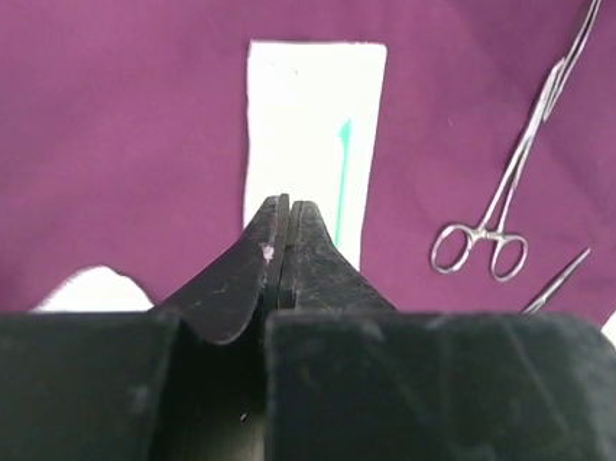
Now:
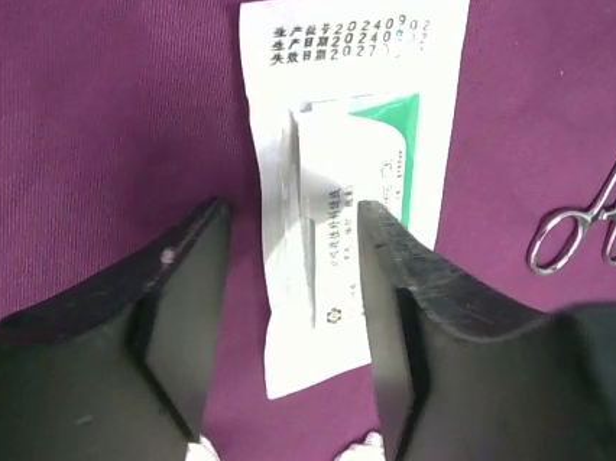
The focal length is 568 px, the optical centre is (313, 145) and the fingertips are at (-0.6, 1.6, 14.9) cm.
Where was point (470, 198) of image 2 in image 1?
[387, 200]
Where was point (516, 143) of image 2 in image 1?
[420, 166]
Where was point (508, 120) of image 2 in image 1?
[412, 148]
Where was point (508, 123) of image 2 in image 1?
[412, 150]
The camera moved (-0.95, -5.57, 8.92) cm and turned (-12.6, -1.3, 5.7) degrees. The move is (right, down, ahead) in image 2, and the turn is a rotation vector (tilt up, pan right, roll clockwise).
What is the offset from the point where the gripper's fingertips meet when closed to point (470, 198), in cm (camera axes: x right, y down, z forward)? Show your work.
In image 1: (387, 200)
Lens distortion: small
Without the rotation = (387, 200) rotated by (12.6, 1.3, -5.7) degrees = (399, 66)
Disparity in y = 66 − 198 = -132 px
Pixels from centre = 66 − 145 = -79 px
Depth = (focal length × move down − pixels from centre × move ahead) ÷ disparity = (568 × (-5.57) − (-79) × 8.92) ÷ (-132) = (-3163.76 − (-704.68)) ÷ (-132) = -2459.08 ÷ (-132) = 18.6 cm
Right of the camera = (x − centre x) × depth ÷ focal length = (470 − 313) × 18.6 ÷ 568 = 5.1 cm
Down from the camera = (y − centre y) × depth ÷ focal length = (198 − 145) × 18.6 ÷ 568 = 1.7 cm
Offset = (right, down, depth) − fingertips = (5.1, 1.7, 18.6) − (-0.6, 1.6, 14.9) = (5.7, 0.1, 3.7) cm
Between the fingers? no
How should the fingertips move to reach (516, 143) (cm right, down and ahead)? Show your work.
In image 1: (420, 166)
Lens distortion: small
Without the rotation = (420, 166) rotated by (12.6, 1.3, -5.7) degrees = (431, 28)
Disparity in y = 28 − 143 = -115 px
Pixels from centre = 28 − 145 = -117 px
Depth = (focal length × move down − pixels from centre × move ahead) ÷ disparity = (568 × (-5.57) − (-117) × 8.92) ÷ (-115) = (-3163.76 − (-1043.64)) ÷ (-115) = -2120.12 ÷ (-115) = 18.4 cm
Right of the camera = (x − centre x) × depth ÷ focal length = (516 − 313) × 18.4 ÷ 568 = 6.6 cm
Down from the camera = (y − centre y) × depth ÷ focal length = (143 − 145) × 18.4 ÷ 568 = -0.1 cm
Offset = (right, down, depth) − fingertips = (6.6, -0.1, 18.4) − (-0.6, 1.6, 14.9) = (7.2, -1.7, 3.5) cm
Between the fingers? no
